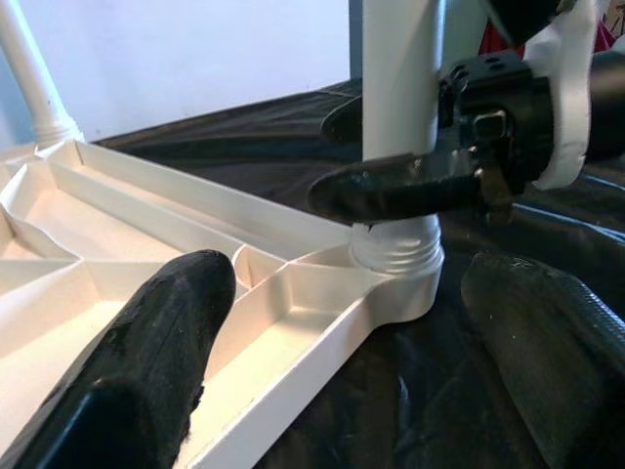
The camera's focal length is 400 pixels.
Prompt: How far does the surface at <356, 324> lie from the point of view of this shot?
Response: 19.9 centimeters.

Prompt: Find which of the surface at <388, 21> and the surface at <159, 104> lies farther from the camera.
Response: The surface at <159, 104>, by depth.

Prompt: Looking at this photo, is the surface at <200, 315> farther from the camera than the surface at <63, 253>? Yes or no?
Response: No.

Prompt: The surface at <583, 317> — depth?
Response: Around 6.6 centimeters.

Prompt: Can you tell if the surface at <488, 428> is more than 30 centimeters away from the camera? Yes or no?
Response: No.

Prompt: In the actual world, the surface at <356, 324> is how far from the surface at <200, 315>?
Response: 12.9 centimeters or so.

Prompt: What's the distance between the surface at <583, 317> and the surface at <488, 428>?
Response: It's about 11.8 centimeters.

Prompt: I'm wondering how far the surface at <388, 21> is from the surface at <159, 104>.
Response: About 56.9 centimeters.

